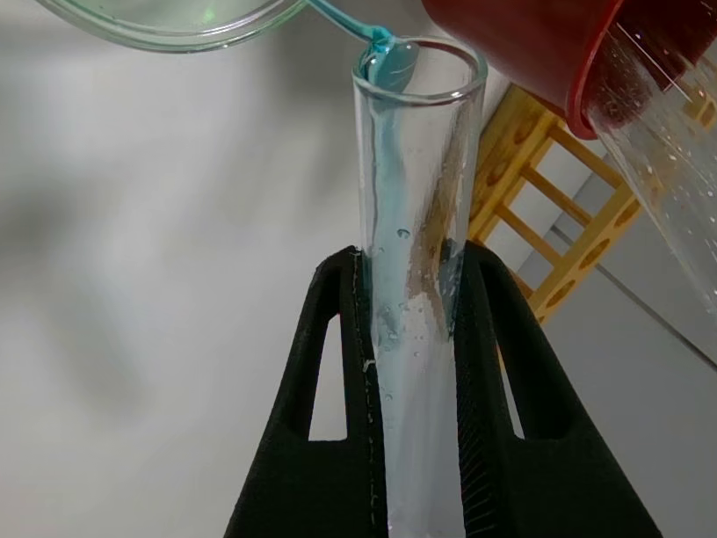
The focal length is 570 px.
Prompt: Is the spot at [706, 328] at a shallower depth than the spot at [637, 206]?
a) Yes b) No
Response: b

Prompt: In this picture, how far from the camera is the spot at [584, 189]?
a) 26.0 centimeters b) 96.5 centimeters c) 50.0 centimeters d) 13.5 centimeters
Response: c

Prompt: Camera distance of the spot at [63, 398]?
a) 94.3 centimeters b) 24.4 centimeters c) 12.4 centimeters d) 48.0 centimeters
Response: b

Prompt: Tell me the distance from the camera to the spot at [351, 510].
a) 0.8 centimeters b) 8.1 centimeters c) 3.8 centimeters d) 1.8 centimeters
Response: b

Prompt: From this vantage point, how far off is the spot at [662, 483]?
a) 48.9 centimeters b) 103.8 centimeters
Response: a

